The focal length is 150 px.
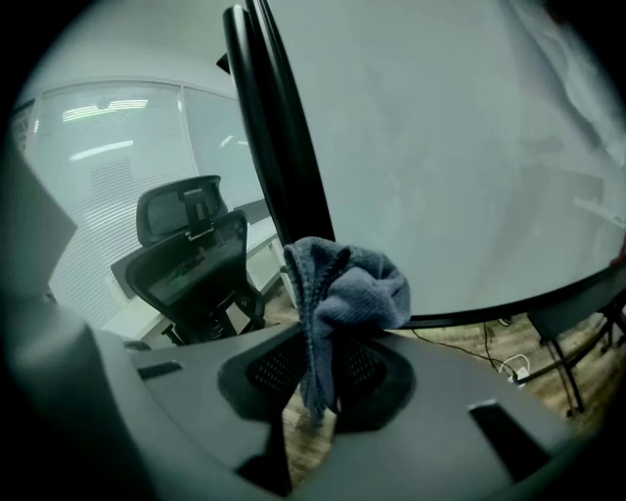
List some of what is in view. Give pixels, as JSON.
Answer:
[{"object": "blue-grey cloth", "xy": [345, 289]}]

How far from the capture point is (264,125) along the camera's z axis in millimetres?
75

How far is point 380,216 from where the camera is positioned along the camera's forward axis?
0.088 m

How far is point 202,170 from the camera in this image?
1.034m

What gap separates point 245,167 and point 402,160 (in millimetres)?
1922

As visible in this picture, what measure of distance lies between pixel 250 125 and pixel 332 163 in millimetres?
60

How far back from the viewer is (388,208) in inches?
3.28

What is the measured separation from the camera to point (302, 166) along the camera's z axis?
8.6 cm

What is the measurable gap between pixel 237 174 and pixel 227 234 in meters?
1.265

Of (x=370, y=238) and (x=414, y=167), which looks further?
(x=370, y=238)

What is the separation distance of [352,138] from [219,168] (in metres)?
1.664

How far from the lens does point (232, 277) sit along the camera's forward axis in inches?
25.24

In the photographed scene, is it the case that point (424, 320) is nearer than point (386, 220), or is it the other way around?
point (386, 220)

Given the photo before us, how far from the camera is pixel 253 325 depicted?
71.7cm

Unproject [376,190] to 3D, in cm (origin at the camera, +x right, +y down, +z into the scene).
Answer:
(3.5, -3.6, 8.1)

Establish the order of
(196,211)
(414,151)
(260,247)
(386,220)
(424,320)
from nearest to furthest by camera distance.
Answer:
(414,151) < (386,220) < (424,320) < (196,211) < (260,247)

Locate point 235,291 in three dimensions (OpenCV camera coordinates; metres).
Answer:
(-0.397, 0.196, 0.643)

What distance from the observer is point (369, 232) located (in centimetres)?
9.5
